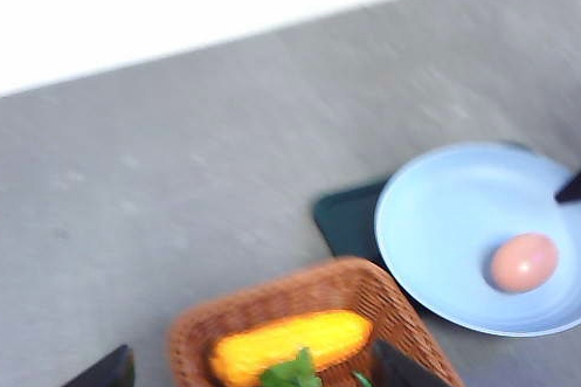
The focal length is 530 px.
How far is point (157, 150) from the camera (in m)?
0.672
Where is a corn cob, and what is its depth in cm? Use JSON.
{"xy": [334, 334], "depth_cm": 43.9}
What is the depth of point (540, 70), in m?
0.742
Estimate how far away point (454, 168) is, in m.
0.594
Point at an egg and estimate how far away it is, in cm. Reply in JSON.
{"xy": [524, 263], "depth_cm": 49.5}
